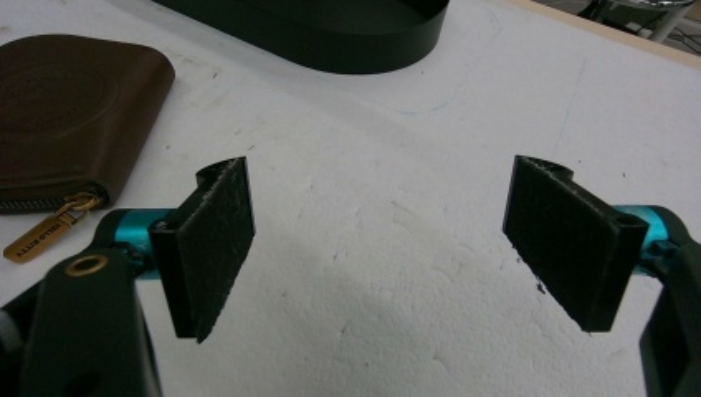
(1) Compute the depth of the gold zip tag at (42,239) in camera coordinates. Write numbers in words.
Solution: Fifteen centimetres.
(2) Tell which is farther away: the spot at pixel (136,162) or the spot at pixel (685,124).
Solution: The spot at pixel (685,124).
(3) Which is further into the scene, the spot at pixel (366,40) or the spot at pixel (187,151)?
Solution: The spot at pixel (366,40).
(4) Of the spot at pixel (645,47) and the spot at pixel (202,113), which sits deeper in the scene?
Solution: The spot at pixel (645,47).
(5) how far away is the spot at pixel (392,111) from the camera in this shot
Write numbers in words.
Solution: Twenty-three centimetres.
